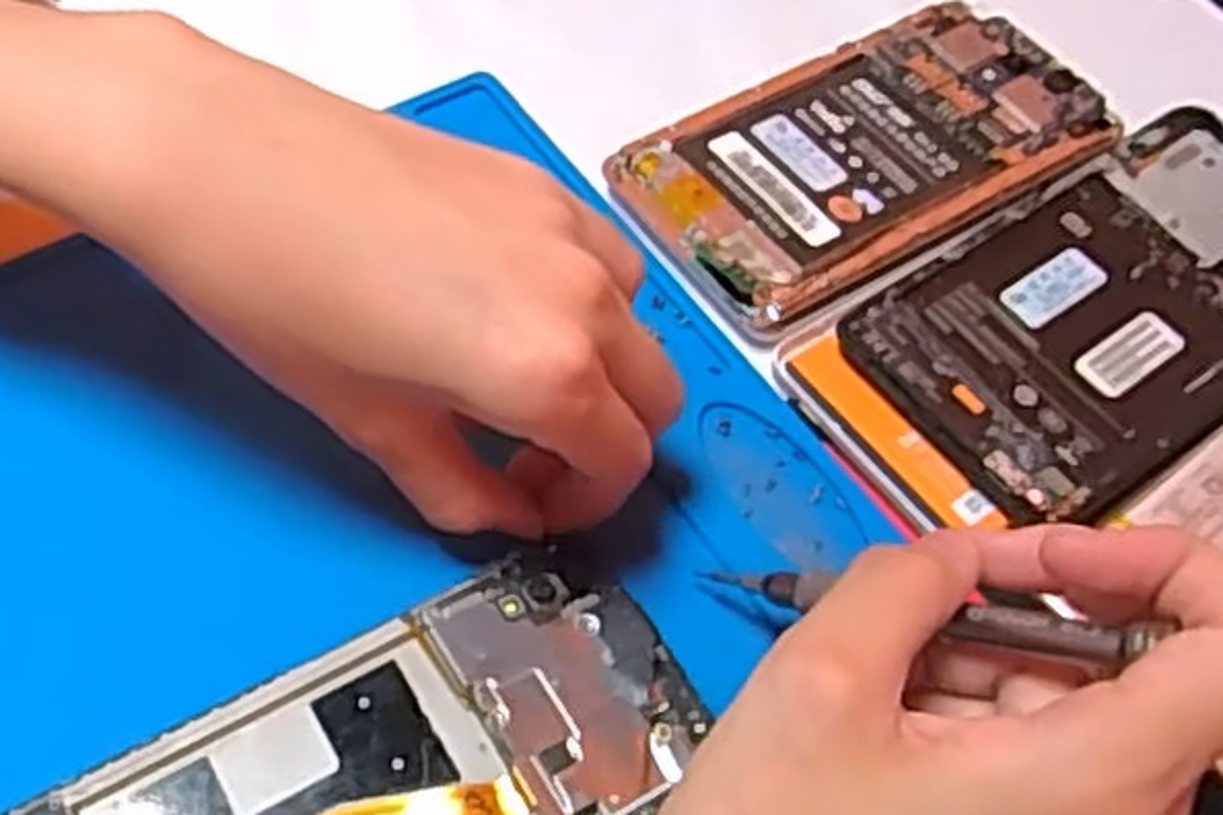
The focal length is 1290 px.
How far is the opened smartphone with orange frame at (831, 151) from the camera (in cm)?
36.8
